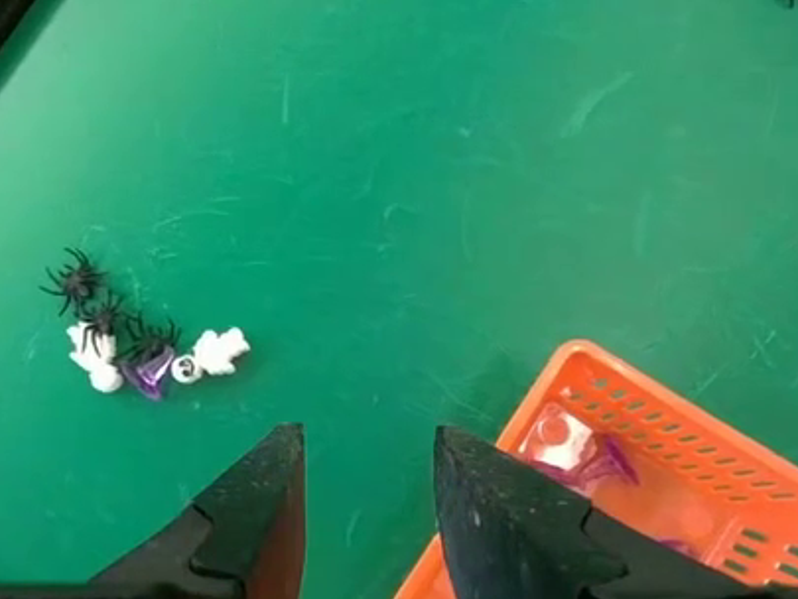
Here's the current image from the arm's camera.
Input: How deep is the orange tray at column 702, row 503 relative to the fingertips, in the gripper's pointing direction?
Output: Approximately 11.9 centimetres
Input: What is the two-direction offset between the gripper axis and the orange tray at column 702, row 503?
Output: Right: 14.5 centimetres, down: 9.2 centimetres
